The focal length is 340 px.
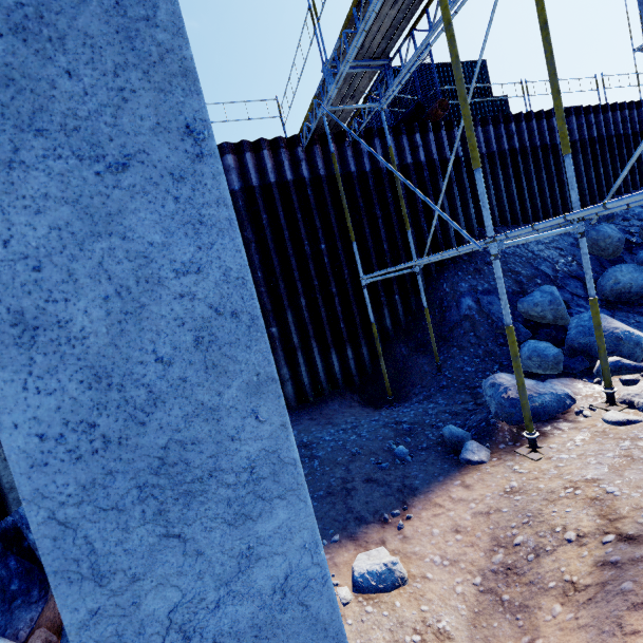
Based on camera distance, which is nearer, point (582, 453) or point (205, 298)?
point (205, 298)

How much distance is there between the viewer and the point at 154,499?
820 millimetres

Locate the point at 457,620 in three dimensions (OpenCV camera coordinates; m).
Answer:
(1.18, 2.57, 2.88)

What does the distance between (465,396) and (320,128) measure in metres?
8.23

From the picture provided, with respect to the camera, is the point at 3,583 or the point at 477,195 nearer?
the point at 3,583

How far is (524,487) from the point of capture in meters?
3.79

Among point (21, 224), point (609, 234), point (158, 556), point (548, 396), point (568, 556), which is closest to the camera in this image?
point (21, 224)

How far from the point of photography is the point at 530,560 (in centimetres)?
297

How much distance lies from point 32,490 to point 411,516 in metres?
4.39

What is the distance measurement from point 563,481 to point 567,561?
1007 mm

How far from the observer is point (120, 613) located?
31.5 inches

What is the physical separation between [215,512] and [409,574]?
354cm

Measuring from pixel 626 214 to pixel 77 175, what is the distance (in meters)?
16.5

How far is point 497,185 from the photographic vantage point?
466 inches

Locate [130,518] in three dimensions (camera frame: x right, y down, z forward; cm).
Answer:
(-45, 47, 81)

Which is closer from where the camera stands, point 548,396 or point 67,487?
point 67,487

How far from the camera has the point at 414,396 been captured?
836 cm

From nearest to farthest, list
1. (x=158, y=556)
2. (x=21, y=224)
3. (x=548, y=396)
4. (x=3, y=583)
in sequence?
(x=21, y=224) → (x=158, y=556) → (x=3, y=583) → (x=548, y=396)

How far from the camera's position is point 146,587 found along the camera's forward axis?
82 centimetres

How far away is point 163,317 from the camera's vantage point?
823 millimetres

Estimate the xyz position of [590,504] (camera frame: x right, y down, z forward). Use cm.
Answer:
(242, 164, 299)

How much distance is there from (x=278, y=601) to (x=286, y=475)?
34cm

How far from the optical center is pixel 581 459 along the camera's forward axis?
12.4ft
